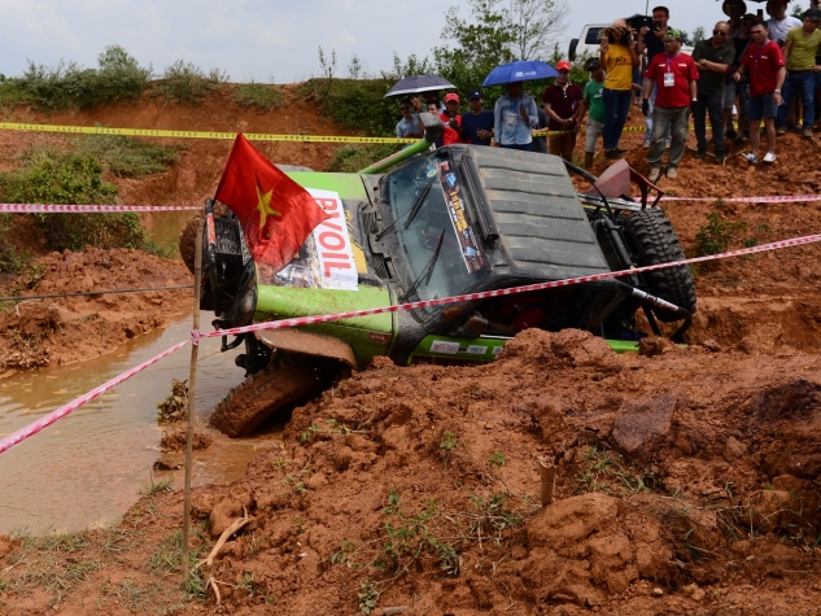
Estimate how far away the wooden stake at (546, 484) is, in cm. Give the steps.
Opposite edges: (546, 456), (549, 505)
Real size ~ 19.4 cm
Apparent size = sqrt((549 - 546)**2 + (505 - 456)**2) = 49 px
Focal length ~ 990 px
Distance from the camera = focal length * real size / apparent size = 990 * 19.4 / 49 = 392.0 cm
